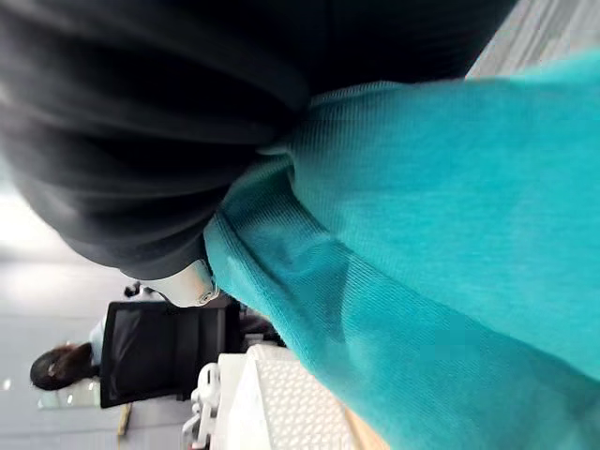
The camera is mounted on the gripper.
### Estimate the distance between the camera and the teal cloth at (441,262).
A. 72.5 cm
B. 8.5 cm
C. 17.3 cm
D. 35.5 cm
B

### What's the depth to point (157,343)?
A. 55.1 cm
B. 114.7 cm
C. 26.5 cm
B

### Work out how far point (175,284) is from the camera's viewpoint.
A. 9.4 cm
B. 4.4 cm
A

